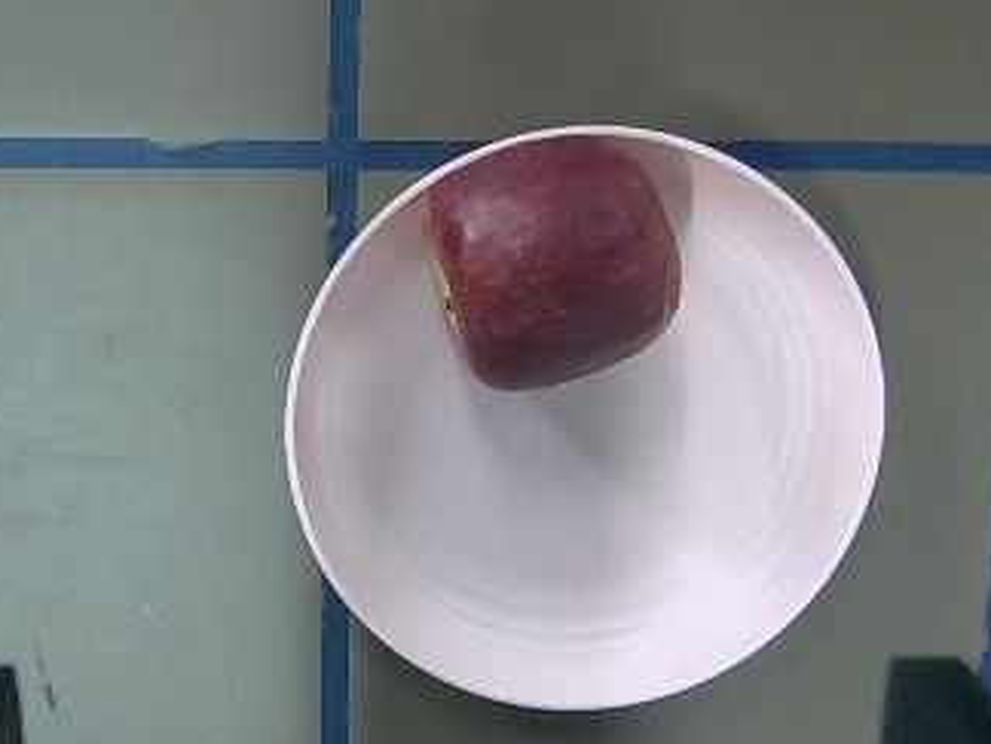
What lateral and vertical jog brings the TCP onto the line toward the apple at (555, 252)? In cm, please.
right by 4.1 centimetres, then up by 1.5 centimetres
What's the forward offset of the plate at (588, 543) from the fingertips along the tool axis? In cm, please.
33.0 centimetres
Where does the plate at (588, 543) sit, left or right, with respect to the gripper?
right
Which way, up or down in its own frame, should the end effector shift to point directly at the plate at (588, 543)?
down
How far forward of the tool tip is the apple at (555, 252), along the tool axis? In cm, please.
25.3 centimetres
